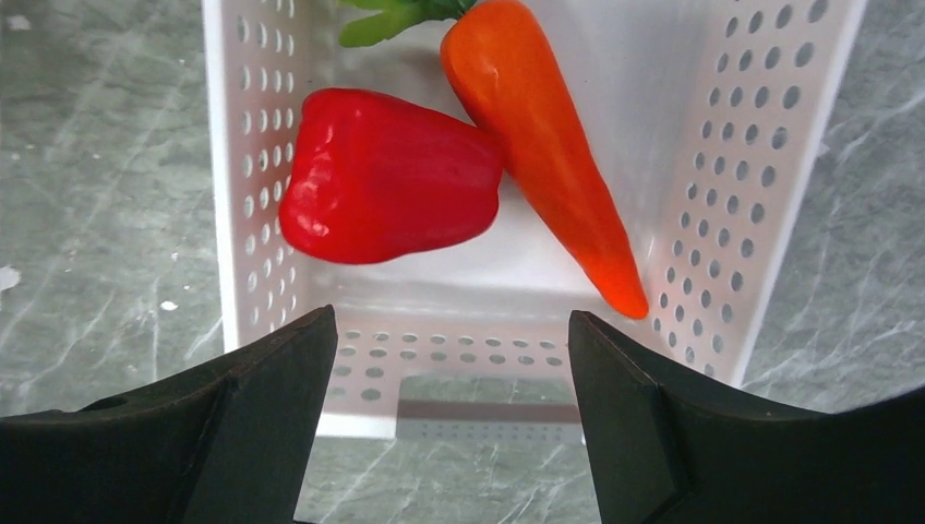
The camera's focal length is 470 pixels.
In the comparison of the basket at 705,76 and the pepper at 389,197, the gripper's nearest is the pepper.
